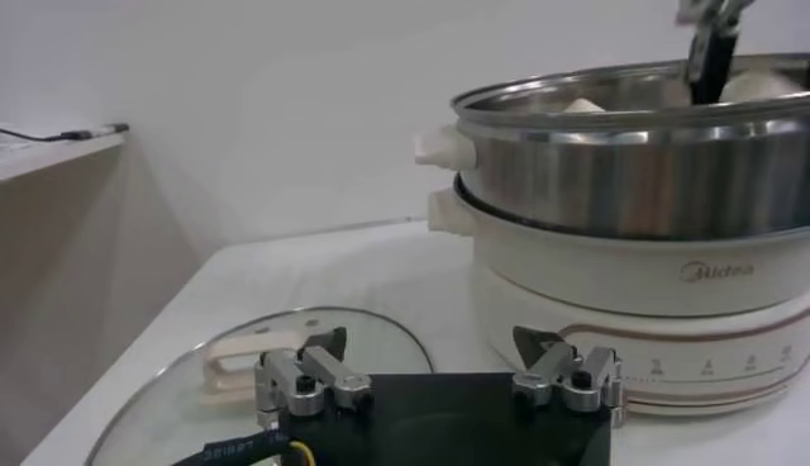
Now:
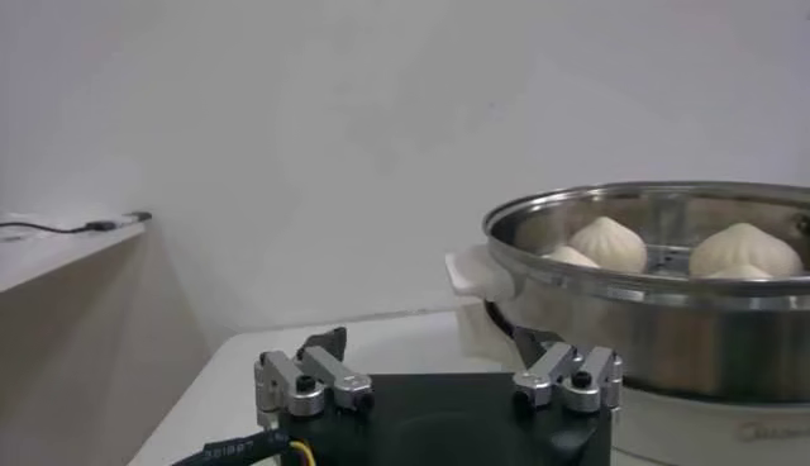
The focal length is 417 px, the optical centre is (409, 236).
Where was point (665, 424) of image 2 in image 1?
[622, 273]
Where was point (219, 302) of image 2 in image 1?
[206, 215]
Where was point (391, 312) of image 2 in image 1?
[378, 222]
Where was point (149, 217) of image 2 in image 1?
[127, 128]
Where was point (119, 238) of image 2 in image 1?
[97, 148]
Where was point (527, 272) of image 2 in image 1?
[490, 136]
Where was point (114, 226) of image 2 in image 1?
[90, 135]
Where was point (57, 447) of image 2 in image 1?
[66, 358]
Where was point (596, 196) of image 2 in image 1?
[573, 84]
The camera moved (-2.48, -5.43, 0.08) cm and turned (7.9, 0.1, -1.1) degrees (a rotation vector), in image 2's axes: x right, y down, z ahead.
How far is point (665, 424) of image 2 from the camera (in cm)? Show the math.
Same point in image 1: (622, 273)
Lens distortion: small
With the camera's turn undone = (622, 273) rotated by (-7.9, -0.1, 1.1) degrees = (625, 336)
Disparity in y = 336 - 424 = -88 px
Pixels from centre = 336 - 236 = 100 px
Depth = (focal length × move down - pixels from centre × move ahead) / disparity = (417 × (-5.43) - 100 × 0.08) / (-88) = (-2264.31 - 8) / (-88) = -2272.31 / (-88) = 25.8 cm
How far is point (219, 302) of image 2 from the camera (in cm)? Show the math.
Same point in image 1: (206, 215)
Lens distortion: small
With the camera's turn undone = (206, 215) rotated by (-7.9, -0.1, 1.1) degrees = (205, 269)
Disparity in y = 269 - 302 = -33 px
Pixels from centre = 269 - 236 = 33 px
Depth = (focal length × move down - pixels from centre × move ahead) / disparity = (417 × (-5.43) - 33 × 0.08) / (-33) = (-2264.31 - 2.64) / (-33) = -2266.95 / (-33) = 68.7 cm
